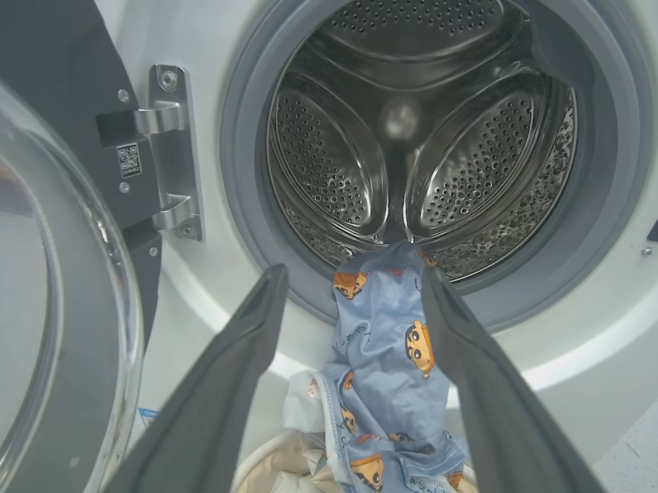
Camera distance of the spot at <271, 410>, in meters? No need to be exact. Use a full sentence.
The spot at <271, 410> sits 0.40 m from the camera.
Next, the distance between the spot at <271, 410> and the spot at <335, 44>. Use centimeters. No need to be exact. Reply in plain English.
Straight-line distance, the spot at <271, 410> to the spot at <335, 44>: 52 cm.
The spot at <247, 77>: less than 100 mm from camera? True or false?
false
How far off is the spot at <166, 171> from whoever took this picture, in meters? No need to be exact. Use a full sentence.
The estimated depth of the spot at <166, 171> from the camera is 0.28 m.
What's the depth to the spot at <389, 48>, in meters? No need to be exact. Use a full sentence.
The z-distance from the camera to the spot at <389, 48> is 0.50 m.
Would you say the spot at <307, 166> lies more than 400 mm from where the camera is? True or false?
true
